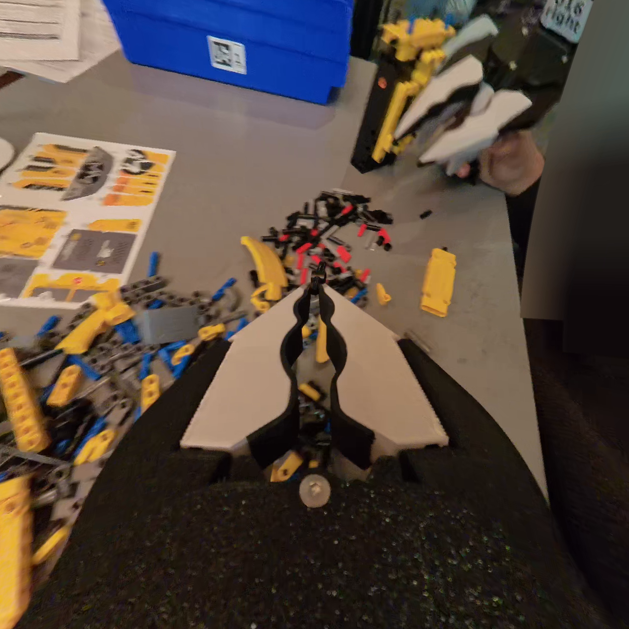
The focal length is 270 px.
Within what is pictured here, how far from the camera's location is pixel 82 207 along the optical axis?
0.24 metres

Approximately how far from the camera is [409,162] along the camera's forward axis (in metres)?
0.35

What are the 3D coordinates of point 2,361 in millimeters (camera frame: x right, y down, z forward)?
(-187, 29, 166)

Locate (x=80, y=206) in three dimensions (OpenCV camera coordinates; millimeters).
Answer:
(-203, -93, 241)

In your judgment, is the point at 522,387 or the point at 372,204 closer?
the point at 522,387

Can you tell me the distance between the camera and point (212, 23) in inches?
12.47

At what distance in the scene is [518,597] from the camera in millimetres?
39

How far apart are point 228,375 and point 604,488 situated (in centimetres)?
24.7

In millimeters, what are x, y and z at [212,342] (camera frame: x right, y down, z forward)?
(-73, 20, 198)

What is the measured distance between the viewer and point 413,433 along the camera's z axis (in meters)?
0.07

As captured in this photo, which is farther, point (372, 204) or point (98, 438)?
point (372, 204)

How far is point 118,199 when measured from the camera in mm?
252

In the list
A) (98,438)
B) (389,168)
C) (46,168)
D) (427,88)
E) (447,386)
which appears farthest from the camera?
(389,168)

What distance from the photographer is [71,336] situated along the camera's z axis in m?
0.17

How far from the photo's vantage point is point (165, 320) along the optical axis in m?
0.18

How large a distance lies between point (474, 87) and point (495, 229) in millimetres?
139

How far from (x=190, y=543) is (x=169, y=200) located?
283mm

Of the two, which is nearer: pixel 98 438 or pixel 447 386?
pixel 447 386

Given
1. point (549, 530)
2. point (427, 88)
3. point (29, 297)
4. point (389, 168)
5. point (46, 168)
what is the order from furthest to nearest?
point (389, 168)
point (46, 168)
point (427, 88)
point (29, 297)
point (549, 530)

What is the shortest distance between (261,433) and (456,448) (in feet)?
0.15

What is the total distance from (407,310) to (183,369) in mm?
181

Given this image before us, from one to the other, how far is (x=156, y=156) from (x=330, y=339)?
30.0cm

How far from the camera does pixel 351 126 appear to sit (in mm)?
368
